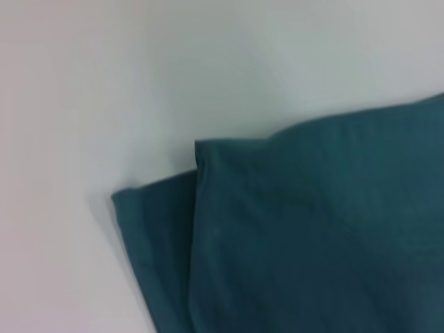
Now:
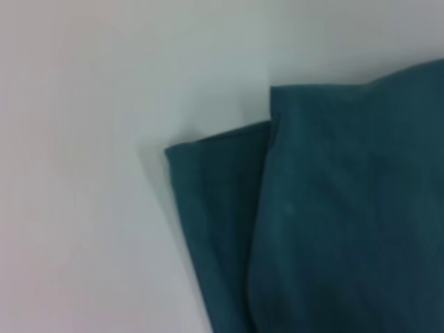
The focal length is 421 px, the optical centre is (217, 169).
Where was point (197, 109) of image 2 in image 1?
[136, 163]
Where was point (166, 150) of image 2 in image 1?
[112, 195]
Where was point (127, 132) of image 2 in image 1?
[76, 183]
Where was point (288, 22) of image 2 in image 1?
[204, 95]
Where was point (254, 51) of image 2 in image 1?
[180, 117]
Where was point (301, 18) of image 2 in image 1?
[213, 92]
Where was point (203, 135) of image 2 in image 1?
[142, 183]
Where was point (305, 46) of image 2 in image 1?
[219, 113]
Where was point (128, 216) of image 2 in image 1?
[80, 253]
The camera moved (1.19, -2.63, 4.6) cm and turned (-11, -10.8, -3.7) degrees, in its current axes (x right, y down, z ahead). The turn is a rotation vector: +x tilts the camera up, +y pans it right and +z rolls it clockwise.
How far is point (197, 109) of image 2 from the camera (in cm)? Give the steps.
In image 1: (136, 163)
Lens distortion: small
Without the rotation = (136, 163) rotated by (11, 10.8, 3.7) degrees = (219, 79)
Shift in y = 79 − 109 = -30 px
Pixels from centre = 79 − 169 = -90 px
Depth = (focal length × move down − pixels from centre × move ahead) ÷ shift = (421 × (-2.63) − (-90) × 4.6) ÷ (-30) = (-1107.23 − (-414)) ÷ (-30) = -693.23 ÷ (-30) = 23.1 cm
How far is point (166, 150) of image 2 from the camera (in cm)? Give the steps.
In image 1: (112, 195)
Lens distortion: small
Without the rotation = (112, 195) rotated by (11, 10.8, 3.7) degrees = (194, 110)
Shift in y = 110 − 150 = -40 px
Pixels from centre = 110 − 169 = -59 px
Depth = (focal length × move down − pixels from centre × move ahead) ÷ shift = (421 × (-2.63) − (-59) × 4.6) ÷ (-40) = (-1107.23 − (-271.4)) ÷ (-40) = -835.83 ÷ (-40) = 20.9 cm
